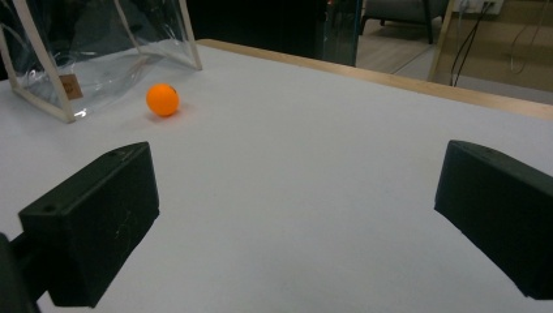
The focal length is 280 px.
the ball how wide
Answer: about 3.9 cm
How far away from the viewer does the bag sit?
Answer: about 53.4 cm
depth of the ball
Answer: about 35.3 cm
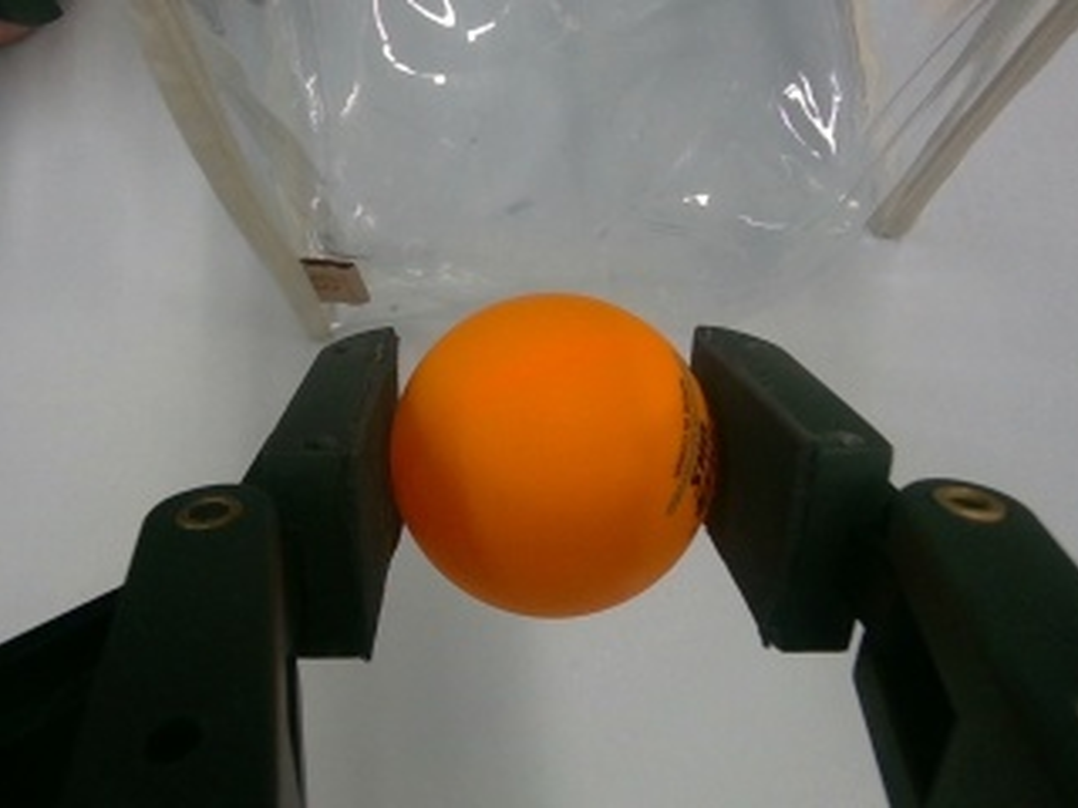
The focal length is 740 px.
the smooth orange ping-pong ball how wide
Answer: about 4.2 cm
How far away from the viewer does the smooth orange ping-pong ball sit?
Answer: about 8.7 cm
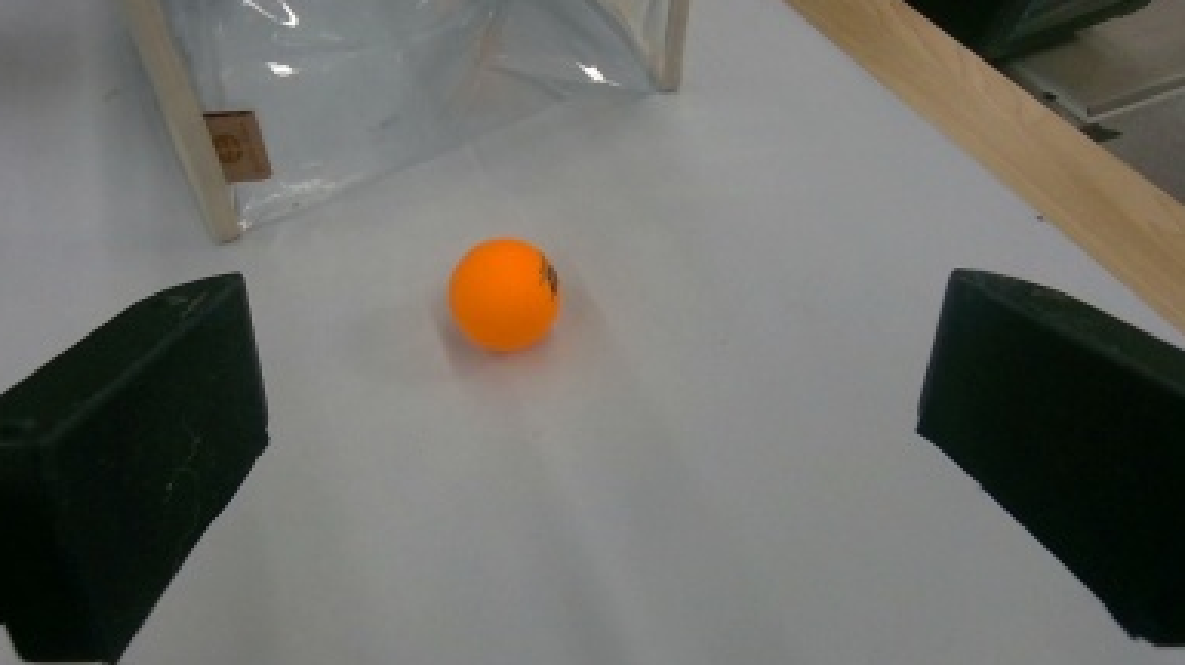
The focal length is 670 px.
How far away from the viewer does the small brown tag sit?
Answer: about 24.9 cm
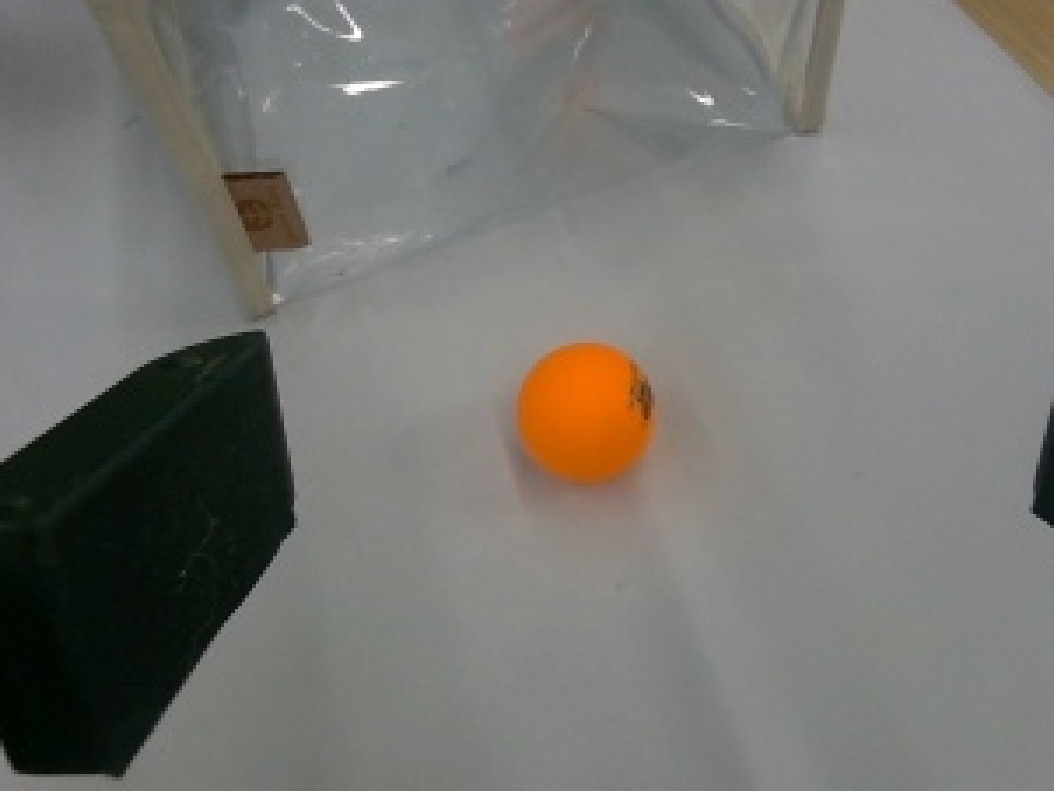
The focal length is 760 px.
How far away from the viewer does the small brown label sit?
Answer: about 23.1 cm
